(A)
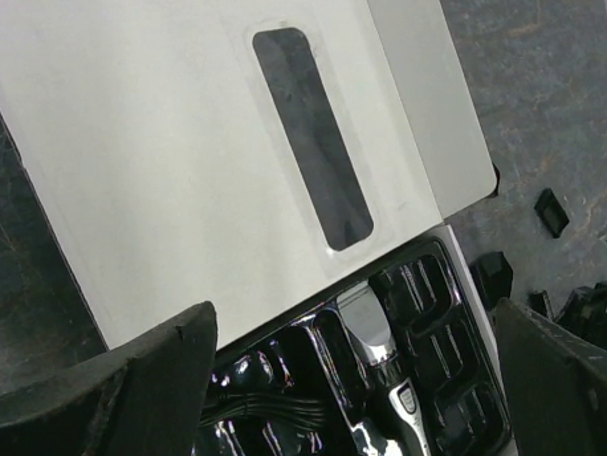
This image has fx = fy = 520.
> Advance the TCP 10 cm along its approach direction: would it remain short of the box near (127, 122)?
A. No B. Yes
B. Yes
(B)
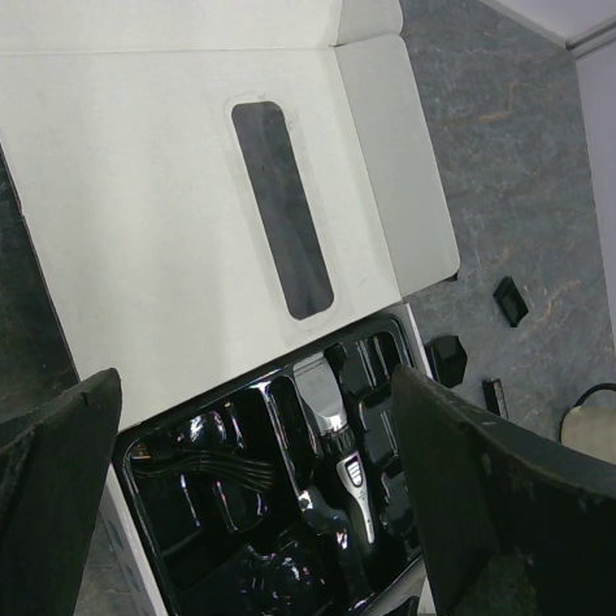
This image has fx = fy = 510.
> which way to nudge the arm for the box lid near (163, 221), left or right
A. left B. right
A. left
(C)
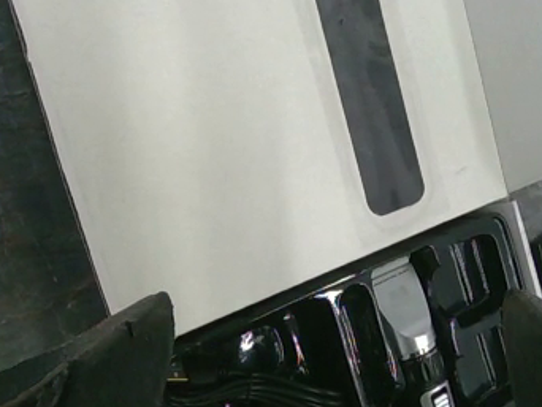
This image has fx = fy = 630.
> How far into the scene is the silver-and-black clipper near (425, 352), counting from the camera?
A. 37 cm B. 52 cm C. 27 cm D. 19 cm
A. 37 cm
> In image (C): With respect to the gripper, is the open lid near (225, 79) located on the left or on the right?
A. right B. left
B. left
